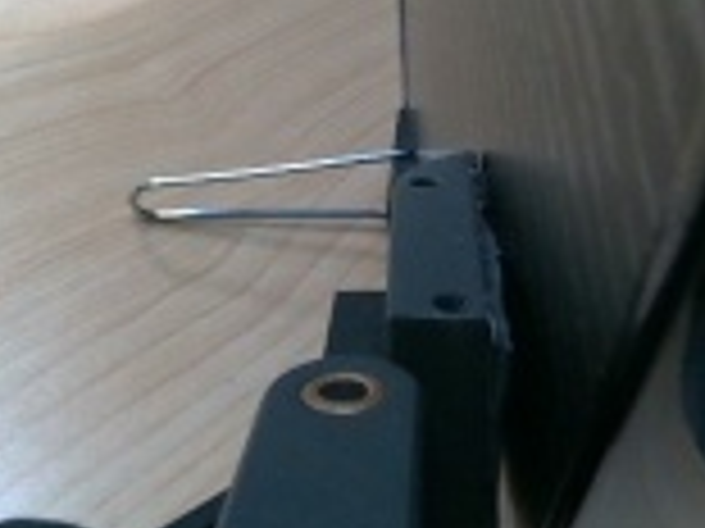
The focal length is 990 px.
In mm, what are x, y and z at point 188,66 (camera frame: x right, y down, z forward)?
(-47, -58, 294)

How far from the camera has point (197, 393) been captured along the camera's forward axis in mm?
238

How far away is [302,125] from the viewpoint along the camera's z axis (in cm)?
29.5

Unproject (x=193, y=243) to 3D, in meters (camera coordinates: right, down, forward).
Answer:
(-0.040, -0.006, 0.261)

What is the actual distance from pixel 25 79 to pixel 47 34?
0.019 metres

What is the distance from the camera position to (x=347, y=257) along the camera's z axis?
272 millimetres

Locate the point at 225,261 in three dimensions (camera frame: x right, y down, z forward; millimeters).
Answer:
(-32, -1, 261)

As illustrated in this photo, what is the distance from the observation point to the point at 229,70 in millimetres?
299

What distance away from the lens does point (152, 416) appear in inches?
9.12

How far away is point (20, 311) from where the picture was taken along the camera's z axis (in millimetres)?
237

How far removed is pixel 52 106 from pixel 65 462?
10.1 cm

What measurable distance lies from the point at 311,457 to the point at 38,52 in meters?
0.240

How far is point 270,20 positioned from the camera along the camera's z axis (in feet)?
1.039

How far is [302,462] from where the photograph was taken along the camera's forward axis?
69mm

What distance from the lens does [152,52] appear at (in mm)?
294
